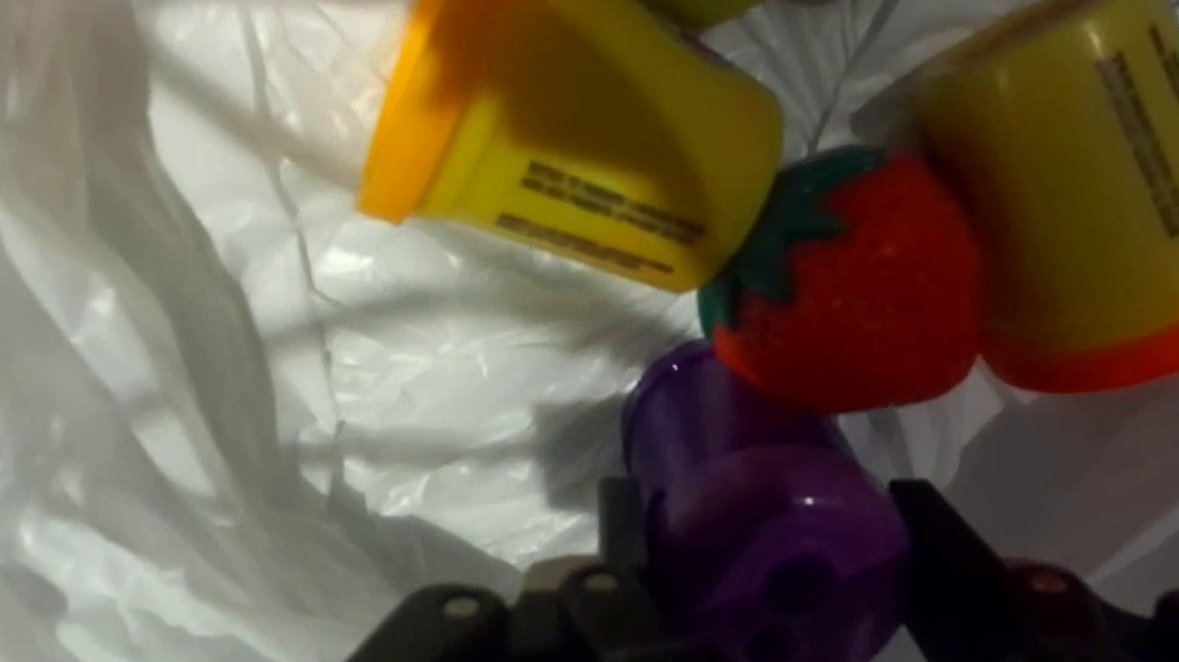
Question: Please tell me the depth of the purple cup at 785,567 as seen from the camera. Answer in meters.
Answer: It's 0.14 m away.

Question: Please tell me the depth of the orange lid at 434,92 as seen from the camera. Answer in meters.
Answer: It's 0.12 m away.

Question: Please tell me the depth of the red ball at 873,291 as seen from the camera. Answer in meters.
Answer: It's 0.14 m away.

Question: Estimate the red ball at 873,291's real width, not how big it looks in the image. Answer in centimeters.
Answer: 4 cm wide.

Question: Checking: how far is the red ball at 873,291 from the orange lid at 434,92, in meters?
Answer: ~0.07 m

